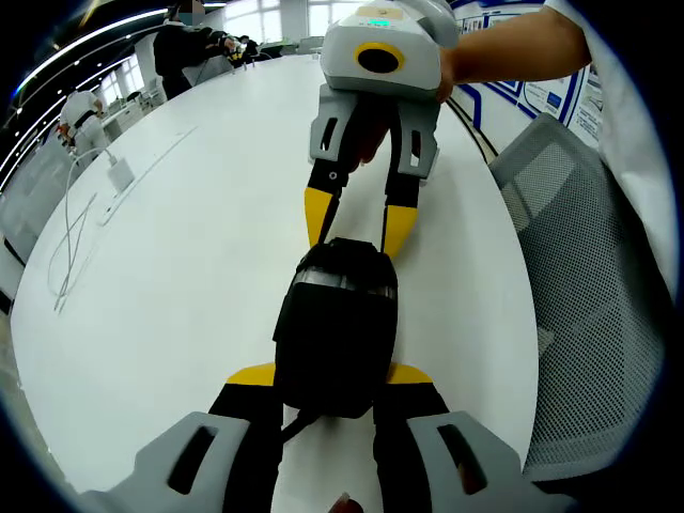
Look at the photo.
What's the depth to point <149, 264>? 0.180 meters
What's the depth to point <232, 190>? 0.237 meters
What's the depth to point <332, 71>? 0.105 meters
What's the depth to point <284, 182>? 0.244 meters
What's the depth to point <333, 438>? 0.112 meters
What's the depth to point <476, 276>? 0.181 meters
